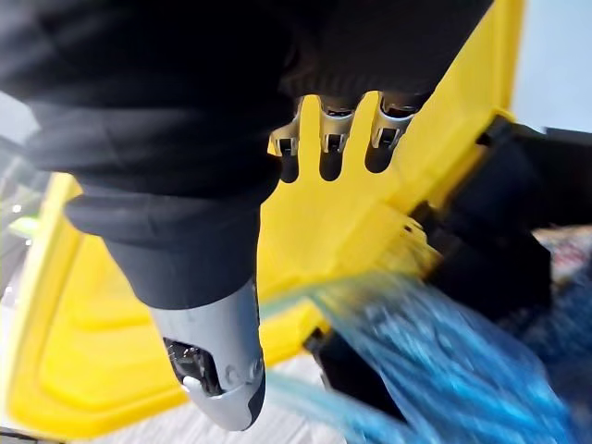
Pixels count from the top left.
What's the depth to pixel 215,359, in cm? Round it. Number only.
8
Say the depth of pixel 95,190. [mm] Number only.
60
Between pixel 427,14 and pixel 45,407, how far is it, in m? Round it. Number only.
0.31
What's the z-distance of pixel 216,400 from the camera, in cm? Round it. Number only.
9
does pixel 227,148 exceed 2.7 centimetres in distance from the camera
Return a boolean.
true
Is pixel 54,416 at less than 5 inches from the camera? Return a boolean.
false
